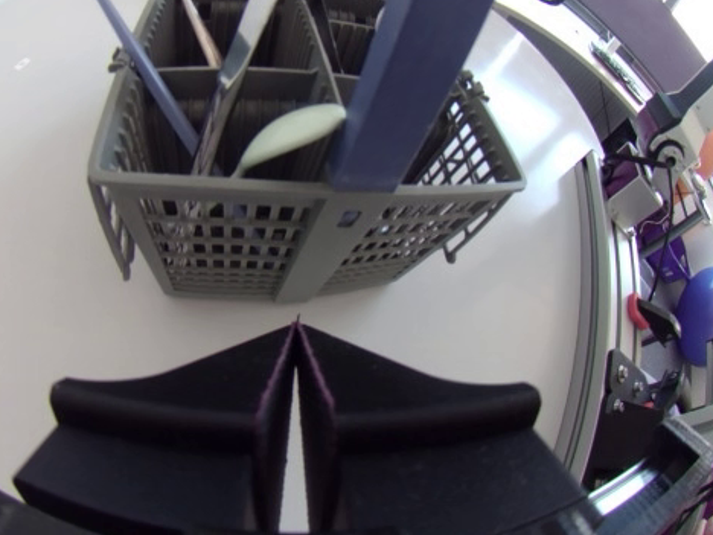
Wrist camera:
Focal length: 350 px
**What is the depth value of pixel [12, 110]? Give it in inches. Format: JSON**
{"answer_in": 6.4}

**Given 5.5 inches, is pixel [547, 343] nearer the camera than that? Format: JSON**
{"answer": false}

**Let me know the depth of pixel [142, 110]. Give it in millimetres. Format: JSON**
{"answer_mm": 116}

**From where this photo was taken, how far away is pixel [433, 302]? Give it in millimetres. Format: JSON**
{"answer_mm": 230}

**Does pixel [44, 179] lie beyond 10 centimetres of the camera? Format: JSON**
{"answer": true}

